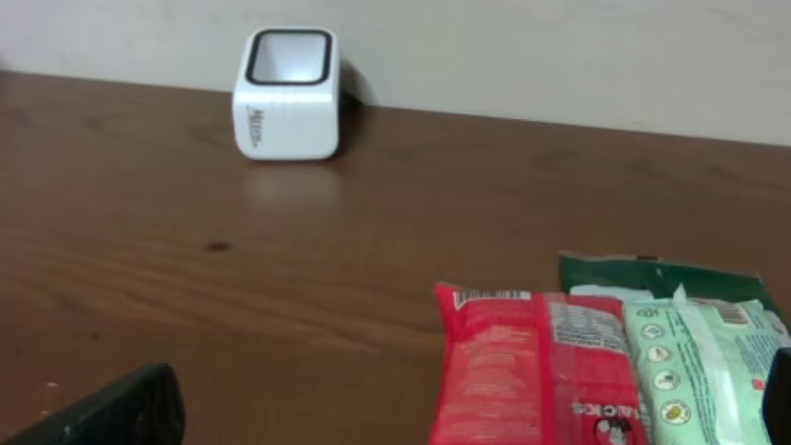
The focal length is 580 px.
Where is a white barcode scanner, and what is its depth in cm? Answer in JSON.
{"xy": [284, 100], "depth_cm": 47.9}
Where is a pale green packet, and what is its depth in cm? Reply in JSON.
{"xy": [708, 342], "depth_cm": 29.3}
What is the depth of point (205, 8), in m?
0.602
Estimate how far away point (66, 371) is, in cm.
30.3
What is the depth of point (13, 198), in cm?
44.3
